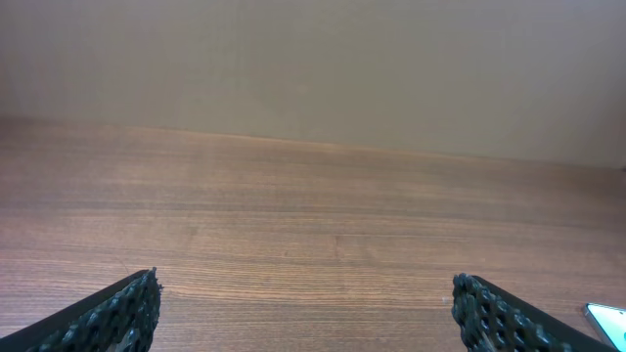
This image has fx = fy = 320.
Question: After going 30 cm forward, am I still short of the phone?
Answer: no

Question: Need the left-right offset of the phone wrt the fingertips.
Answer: 29.5 cm to the right

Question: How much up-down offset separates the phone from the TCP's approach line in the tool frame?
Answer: 19.5 cm down

